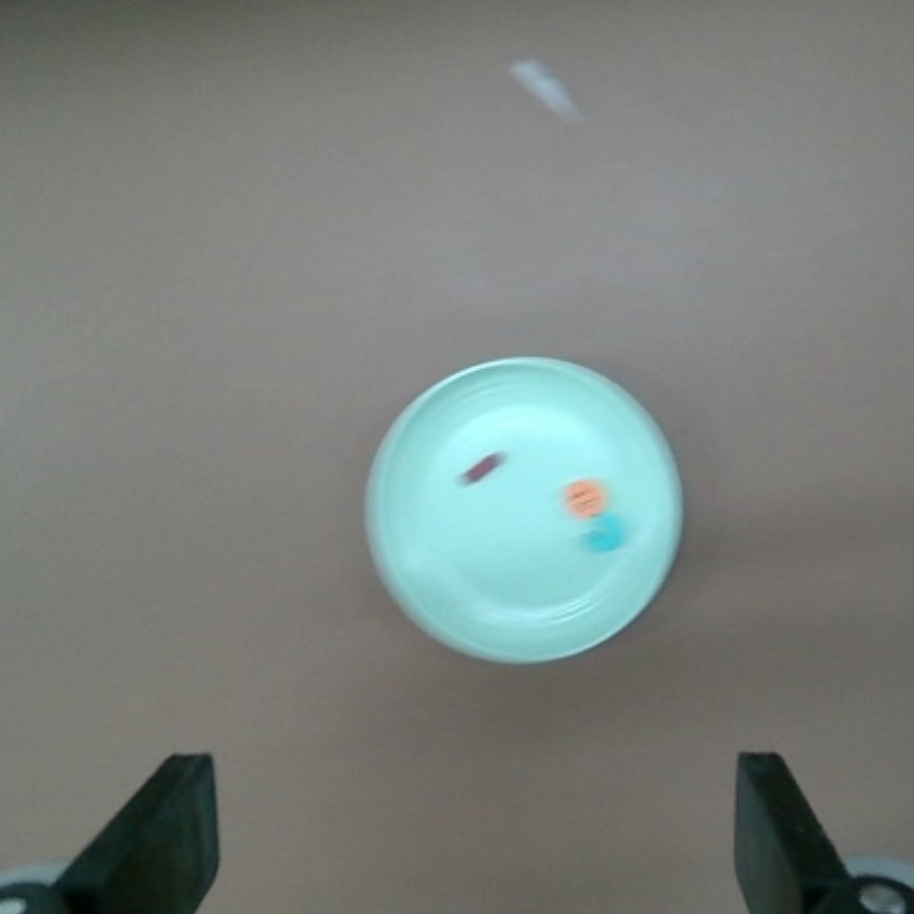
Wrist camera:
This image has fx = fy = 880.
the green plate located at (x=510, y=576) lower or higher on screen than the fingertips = higher
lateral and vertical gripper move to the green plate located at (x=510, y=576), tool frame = 6 mm to the left / 66 mm down
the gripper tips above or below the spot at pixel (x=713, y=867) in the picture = above
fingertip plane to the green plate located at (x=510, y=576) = 420 mm
